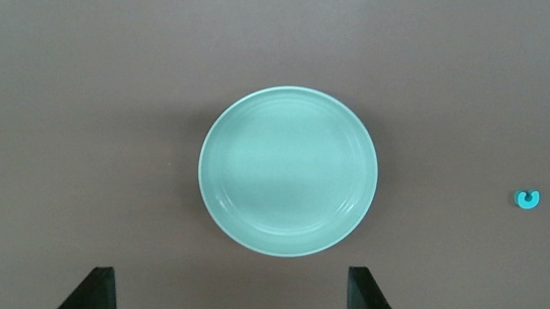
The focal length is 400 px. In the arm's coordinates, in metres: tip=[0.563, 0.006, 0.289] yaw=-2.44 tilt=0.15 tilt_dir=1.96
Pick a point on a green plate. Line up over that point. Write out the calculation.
Green plate: at (289, 167)
Going straight down, the gripper lands at: (260, 121)
Gap right in the picture ≈ 0.033 m
Gap up in the picture ≈ -0.054 m
Picture right, in the arm's axes = (cos(yaw), sin(yaw)) = (cos(-2.44), sin(-2.44)) = (-0.764, -0.645)
Picture up, in the arm's axes = (-sin(yaw), cos(yaw)) = (0.645, -0.764)
Move = gap right × picture right + gap up × picture up = 0.033 × (-0.764, -0.645) + (-0.054) × (0.645, -0.764) = (-0.060, 0.020) m
Goal = tip + move = (0.563, 0.006) + (-0.060, 0.020) = (0.503, 0.026) m
Length of the move = √((-0.060)² + 0.020²) = 0.063 m
Lined up to begin with (within 0.02 m)? 0.063 ≥ 0.02, so no
